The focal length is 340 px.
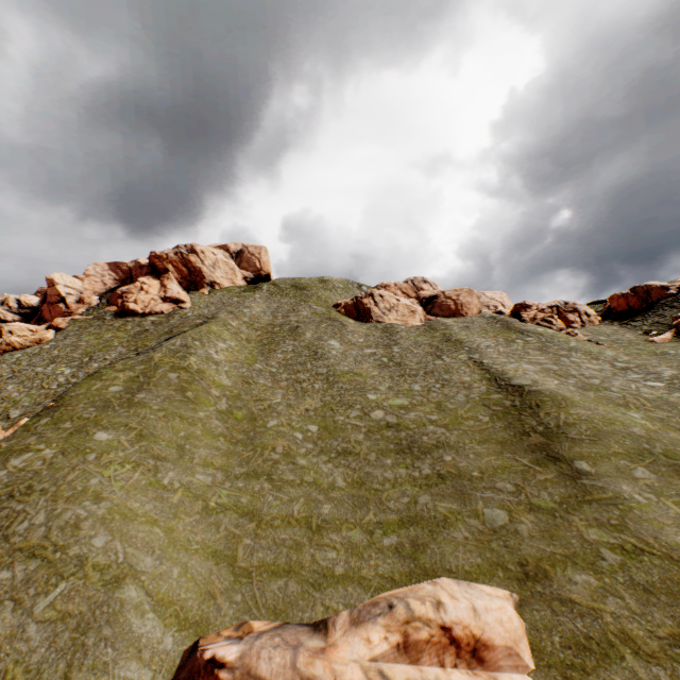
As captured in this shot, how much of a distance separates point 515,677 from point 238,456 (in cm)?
1862

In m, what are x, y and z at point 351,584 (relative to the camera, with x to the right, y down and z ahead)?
(0.49, 10.75, 14.92)

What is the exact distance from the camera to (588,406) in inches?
981

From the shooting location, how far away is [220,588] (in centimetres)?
1462

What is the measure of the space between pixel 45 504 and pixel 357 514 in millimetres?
15608

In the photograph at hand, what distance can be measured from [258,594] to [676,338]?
52.8 meters

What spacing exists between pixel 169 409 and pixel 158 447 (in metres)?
5.04

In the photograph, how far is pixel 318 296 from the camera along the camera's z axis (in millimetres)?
70938

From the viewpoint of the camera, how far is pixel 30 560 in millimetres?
13656

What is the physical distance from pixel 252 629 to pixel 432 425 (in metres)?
18.8

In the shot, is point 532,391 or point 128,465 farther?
point 532,391

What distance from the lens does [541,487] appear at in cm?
1866

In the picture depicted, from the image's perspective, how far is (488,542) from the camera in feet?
52.6

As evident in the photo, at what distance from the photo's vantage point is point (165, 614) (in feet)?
42.3

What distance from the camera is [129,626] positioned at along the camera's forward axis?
1216 cm

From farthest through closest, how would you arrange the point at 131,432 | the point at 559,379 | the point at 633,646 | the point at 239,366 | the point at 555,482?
the point at 239,366, the point at 559,379, the point at 131,432, the point at 555,482, the point at 633,646

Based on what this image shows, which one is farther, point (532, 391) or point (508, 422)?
point (532, 391)

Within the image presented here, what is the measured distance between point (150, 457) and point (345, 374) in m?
20.5

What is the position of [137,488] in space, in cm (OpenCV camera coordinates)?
(-1105, 809, 1856)

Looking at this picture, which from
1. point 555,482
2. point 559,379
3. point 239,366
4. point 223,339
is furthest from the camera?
point 223,339

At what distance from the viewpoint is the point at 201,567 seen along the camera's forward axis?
1512cm

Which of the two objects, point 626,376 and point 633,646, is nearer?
point 633,646

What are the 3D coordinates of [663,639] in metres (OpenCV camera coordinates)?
(10.64, 9.83, 11.18)
